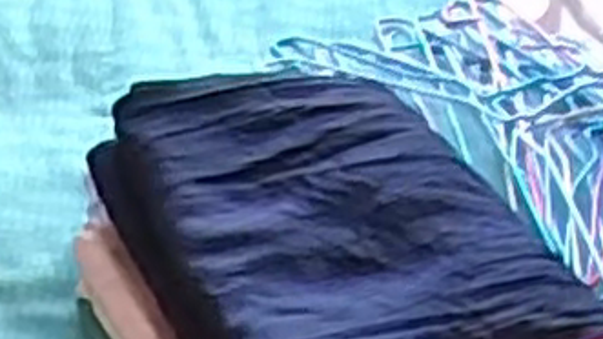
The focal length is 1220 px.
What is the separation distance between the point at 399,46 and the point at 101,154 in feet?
1.269

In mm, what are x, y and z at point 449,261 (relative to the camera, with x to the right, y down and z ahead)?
(90, 56, 749)

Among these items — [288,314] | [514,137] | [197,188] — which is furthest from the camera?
[514,137]

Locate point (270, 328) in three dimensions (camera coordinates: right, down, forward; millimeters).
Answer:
(-17, 89, 690)

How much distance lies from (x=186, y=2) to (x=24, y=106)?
0.748 ft

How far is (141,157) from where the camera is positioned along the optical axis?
2.610 ft

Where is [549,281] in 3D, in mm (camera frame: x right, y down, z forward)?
(151, 68, 744)

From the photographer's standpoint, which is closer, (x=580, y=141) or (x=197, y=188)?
(x=197, y=188)

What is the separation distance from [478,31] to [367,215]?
408 millimetres

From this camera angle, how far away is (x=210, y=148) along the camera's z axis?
2.636 ft

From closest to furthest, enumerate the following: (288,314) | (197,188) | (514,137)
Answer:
(288,314), (197,188), (514,137)

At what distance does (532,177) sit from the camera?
0.966m

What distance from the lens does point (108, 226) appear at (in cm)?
81.0

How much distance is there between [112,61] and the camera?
3.536ft

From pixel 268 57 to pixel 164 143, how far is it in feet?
1.077

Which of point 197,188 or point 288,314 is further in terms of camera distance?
point 197,188

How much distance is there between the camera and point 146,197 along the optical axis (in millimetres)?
770

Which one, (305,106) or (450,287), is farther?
(305,106)

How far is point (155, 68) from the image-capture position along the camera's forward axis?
3.565 feet

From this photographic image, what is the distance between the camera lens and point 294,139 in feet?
2.692

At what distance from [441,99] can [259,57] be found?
0.623 feet

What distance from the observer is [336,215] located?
777 millimetres

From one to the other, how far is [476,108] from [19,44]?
1.349 ft
